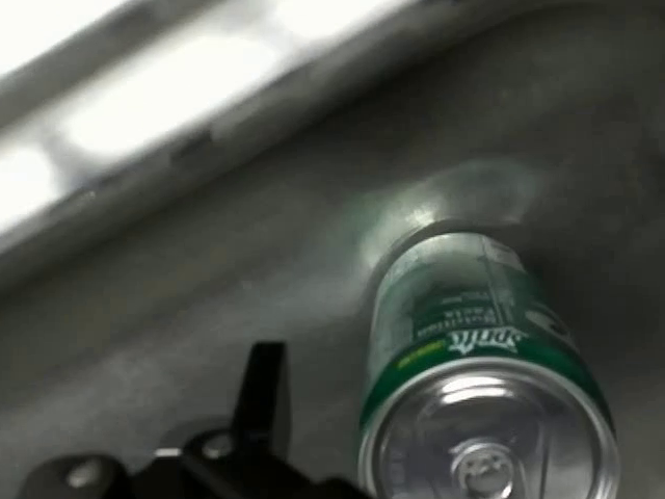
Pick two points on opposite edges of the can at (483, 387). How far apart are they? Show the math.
Actual size ≈ 4.9 cm
Edge pixels: (368, 387), (599, 387)
Apparent size = 599 − 368 = 231 px
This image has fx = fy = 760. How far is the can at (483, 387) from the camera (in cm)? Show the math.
Distance = focal length × actual size / apparent size = 760 × 4.9 / 231 = 16.1 cm
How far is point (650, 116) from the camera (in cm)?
22.0
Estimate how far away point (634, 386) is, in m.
0.247
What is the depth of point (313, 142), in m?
0.230
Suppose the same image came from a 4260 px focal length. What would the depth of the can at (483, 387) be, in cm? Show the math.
Distance = focal length × actual size / apparent size = 4260 × 4.9 / 231 = 90.4 cm
